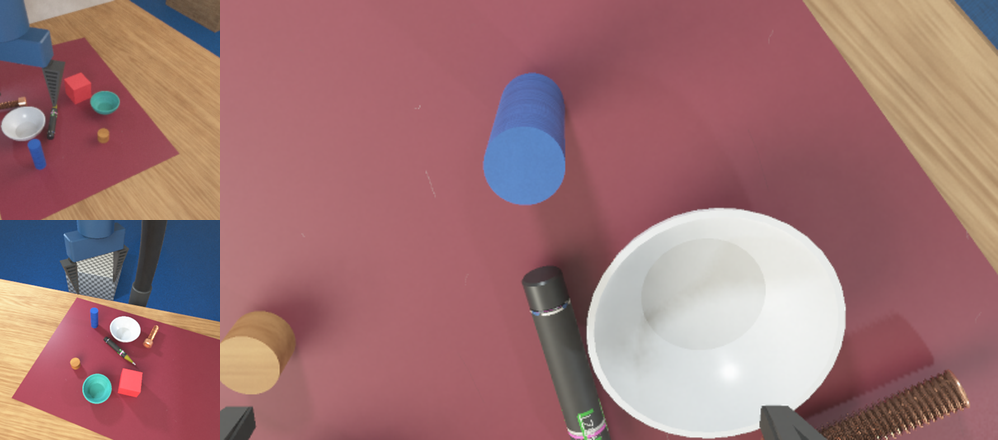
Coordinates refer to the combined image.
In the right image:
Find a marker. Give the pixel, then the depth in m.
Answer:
(572, 377), 0.379 m

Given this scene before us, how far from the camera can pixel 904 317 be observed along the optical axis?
398mm

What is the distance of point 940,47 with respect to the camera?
355 millimetres

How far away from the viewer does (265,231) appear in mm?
366

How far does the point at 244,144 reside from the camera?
0.351m

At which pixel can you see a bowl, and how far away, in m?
(715, 322), 0.389 m

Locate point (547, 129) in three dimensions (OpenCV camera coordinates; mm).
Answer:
(-20, -29, 273)

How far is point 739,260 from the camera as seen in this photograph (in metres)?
0.379

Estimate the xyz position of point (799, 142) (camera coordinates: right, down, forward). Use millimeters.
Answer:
(80, -33, 365)

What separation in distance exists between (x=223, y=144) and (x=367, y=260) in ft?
0.255

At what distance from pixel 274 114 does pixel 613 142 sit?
0.142 m

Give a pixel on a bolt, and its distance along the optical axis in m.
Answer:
(895, 415), 0.393 m

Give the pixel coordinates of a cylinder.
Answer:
(528, 141)

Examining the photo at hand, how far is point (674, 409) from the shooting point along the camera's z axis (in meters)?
0.378

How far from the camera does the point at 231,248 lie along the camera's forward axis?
36.8cm

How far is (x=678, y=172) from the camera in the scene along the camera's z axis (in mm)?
367
